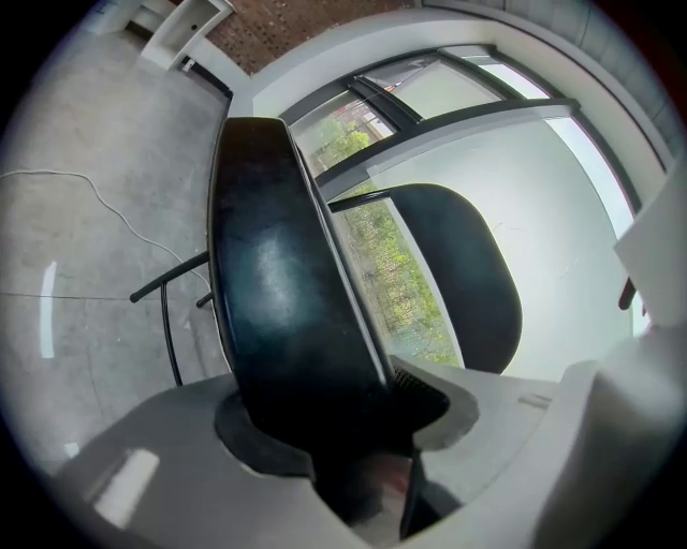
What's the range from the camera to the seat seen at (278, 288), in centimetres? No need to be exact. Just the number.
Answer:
7
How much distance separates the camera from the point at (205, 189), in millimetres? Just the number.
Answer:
626
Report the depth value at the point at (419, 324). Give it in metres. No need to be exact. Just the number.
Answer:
0.60
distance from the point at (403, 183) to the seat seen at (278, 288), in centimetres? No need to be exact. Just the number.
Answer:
77
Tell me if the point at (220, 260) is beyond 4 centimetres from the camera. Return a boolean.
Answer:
true
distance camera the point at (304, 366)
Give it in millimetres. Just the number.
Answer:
65
